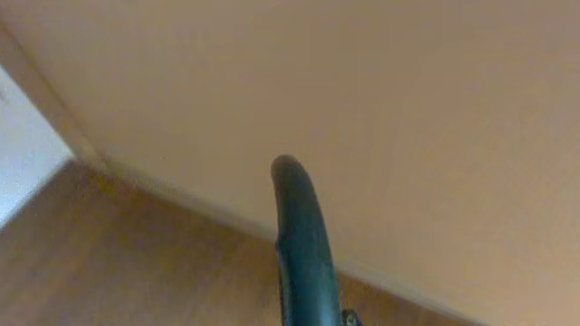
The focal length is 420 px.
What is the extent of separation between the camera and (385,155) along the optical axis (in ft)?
1.18

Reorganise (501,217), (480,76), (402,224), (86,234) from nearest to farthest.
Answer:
(480,76) < (501,217) < (402,224) < (86,234)

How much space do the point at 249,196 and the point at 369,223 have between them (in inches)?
6.85

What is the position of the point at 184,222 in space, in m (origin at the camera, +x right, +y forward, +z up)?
(-0.154, 0.641, -0.088)

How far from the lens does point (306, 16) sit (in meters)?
0.30

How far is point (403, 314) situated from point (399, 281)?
1.79 inches

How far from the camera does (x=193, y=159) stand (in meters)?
0.56

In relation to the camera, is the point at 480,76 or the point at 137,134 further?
the point at 137,134

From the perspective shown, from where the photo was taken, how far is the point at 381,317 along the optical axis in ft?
1.74

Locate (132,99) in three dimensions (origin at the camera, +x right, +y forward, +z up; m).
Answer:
(-0.183, 0.520, 0.074)

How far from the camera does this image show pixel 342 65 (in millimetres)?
312

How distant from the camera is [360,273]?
0.55 meters

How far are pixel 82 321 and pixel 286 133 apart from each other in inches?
15.07

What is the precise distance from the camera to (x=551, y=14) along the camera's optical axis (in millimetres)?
211

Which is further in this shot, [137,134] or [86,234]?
[86,234]

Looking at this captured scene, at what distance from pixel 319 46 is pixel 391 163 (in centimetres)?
12.0

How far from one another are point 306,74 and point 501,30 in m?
0.15

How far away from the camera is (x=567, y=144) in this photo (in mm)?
259

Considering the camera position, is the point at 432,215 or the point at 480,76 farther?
the point at 432,215

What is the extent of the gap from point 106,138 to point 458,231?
0.52 meters

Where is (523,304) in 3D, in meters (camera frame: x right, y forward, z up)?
(0.250, 0.423, -0.152)

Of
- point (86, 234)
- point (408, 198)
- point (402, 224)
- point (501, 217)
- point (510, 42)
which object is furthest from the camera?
point (86, 234)

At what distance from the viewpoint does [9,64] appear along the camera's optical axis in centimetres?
58.6
